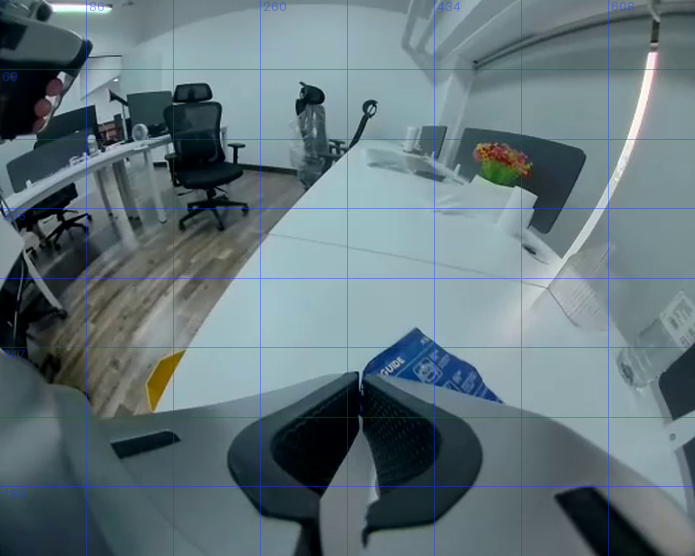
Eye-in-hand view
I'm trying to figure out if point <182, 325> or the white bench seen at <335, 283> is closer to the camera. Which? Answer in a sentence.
The white bench seen at <335, 283> is nearer.
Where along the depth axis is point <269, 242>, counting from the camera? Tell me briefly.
About 22.4 centimetres.
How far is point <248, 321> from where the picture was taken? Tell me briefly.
About 14.6 centimetres from the camera.
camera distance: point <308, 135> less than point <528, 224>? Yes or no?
no
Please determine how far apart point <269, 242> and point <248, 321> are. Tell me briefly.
Estimated: 10.9 centimetres.
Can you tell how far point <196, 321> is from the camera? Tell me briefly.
About 94.1 centimetres.
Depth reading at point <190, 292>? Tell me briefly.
Approximately 107.4 centimetres.
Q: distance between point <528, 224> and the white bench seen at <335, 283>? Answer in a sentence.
It's about 58.0 centimetres.
